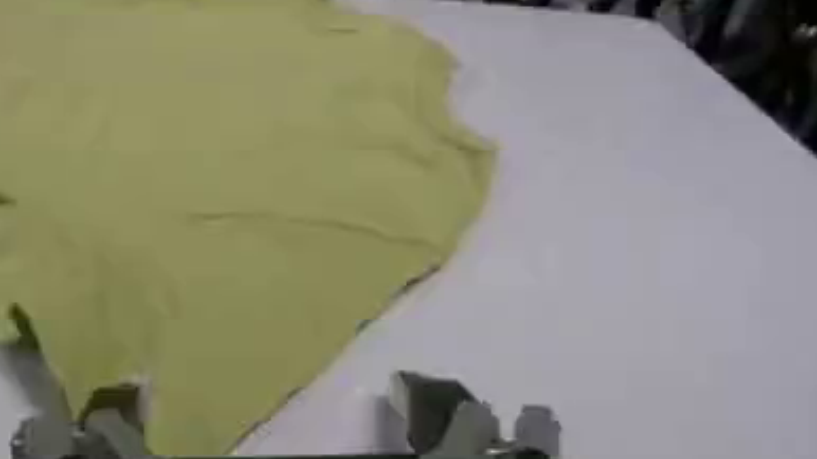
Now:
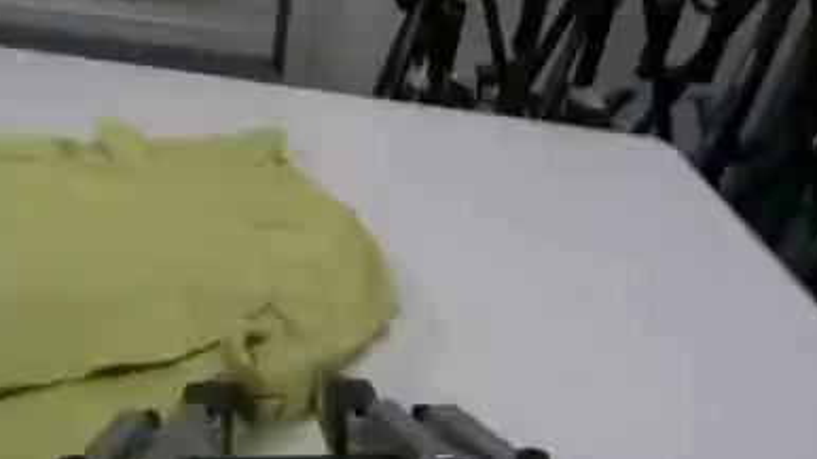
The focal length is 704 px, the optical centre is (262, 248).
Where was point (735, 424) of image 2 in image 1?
[731, 245]
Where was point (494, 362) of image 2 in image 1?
[501, 203]
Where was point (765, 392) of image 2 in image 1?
[758, 220]
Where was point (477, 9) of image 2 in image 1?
out of view
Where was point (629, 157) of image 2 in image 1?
[619, 36]
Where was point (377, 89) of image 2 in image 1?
hidden
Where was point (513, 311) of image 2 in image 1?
[516, 163]
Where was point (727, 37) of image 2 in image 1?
out of view
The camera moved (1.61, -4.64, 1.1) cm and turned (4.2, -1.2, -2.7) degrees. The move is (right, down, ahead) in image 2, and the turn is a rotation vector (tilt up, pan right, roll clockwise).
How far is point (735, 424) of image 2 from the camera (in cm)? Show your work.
In image 1: (731, 245)
Lens distortion: small
Corrected for the turn = (731, 245) rotated by (-4.2, 1.2, 2.7) degrees = (753, 320)
Shift in y = 320 − 424 = -104 px
Pixels from centre = 320 − 248 = 72 px
Depth = (focal length × move down − pixels from centre × move ahead) / shift = (704 × (-4.64) − 72 × 1.1) / (-104) = (-3266.56 − 79.2) / (-104) = -3345.76 / (-104) = 32.2 cm
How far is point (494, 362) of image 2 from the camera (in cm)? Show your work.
In image 1: (501, 203)
Lens distortion: small
Corrected for the turn = (501, 203) rotated by (-4.2, 1.2, 2.7) degrees = (518, 266)
Shift in y = 266 − 362 = -96 px
Pixels from centre = 266 − 248 = 18 px
Depth = (focal length × move down − pixels from centre × move ahead) / shift = (704 × (-4.64) − 18 × 1.1) / (-96) = (-3266.56 − 19.8) / (-96) = -3286.36 / (-96) = 34.2 cm
